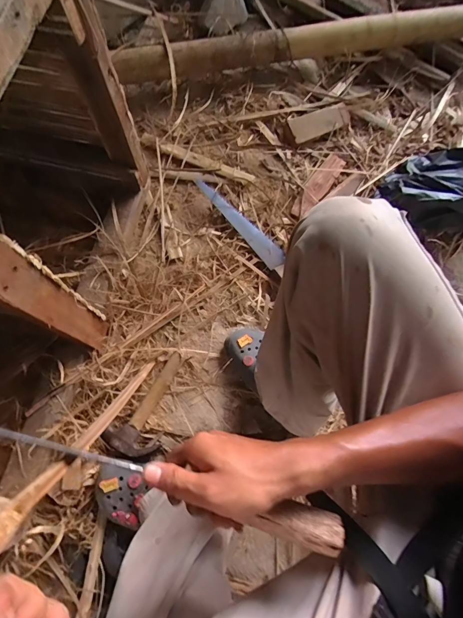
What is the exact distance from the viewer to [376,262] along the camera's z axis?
31.6 centimetres

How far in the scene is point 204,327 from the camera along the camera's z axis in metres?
0.742

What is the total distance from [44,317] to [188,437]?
35.7 centimetres

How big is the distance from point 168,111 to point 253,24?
0.362 meters

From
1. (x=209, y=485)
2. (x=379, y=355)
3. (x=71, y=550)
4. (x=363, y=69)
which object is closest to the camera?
(x=209, y=485)

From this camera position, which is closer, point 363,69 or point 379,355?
point 379,355

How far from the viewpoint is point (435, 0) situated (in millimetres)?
1058

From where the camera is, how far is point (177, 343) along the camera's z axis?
72.1 centimetres

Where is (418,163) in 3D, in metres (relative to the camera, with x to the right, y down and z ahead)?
(0.488, -0.377, 0.885)

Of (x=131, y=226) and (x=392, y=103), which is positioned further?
(x=392, y=103)

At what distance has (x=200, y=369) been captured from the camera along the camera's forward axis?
710 millimetres

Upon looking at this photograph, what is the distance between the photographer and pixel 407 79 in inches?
38.07

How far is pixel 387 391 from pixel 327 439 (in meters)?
0.097

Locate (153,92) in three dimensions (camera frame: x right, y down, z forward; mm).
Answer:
(-211, -587, 916)

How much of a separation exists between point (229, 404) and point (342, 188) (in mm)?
608

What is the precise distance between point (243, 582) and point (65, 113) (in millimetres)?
974

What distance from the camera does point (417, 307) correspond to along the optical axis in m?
0.327

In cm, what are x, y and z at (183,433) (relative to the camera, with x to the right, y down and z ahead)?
(-9.7, 25.1, 67.2)

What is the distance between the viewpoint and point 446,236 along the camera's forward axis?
0.837 m

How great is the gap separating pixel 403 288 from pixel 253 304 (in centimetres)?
46.1

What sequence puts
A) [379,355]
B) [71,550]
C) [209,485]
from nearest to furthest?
1. [209,485]
2. [379,355]
3. [71,550]

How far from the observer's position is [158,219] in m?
0.782

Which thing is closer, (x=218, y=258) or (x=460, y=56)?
(x=218, y=258)
